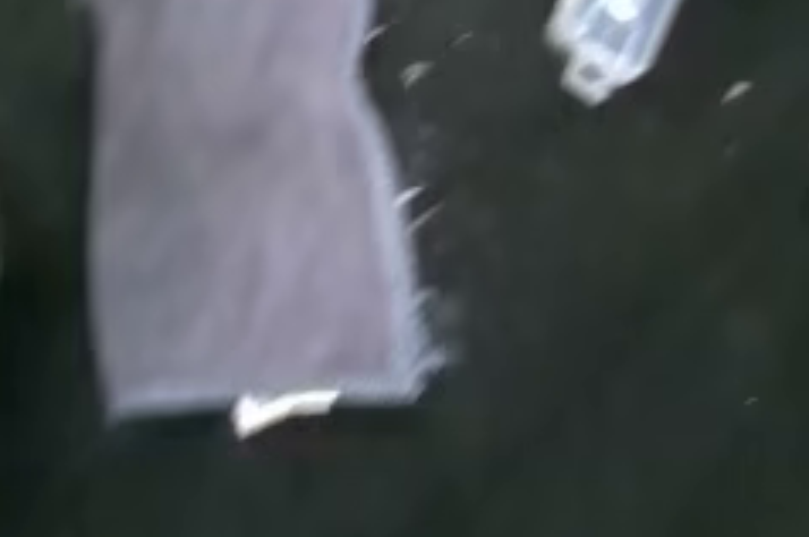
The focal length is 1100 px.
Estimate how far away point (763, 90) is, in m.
0.41
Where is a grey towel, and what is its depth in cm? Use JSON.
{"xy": [256, 300], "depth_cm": 28.7}
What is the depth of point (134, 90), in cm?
29.7
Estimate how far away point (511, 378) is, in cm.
32.9
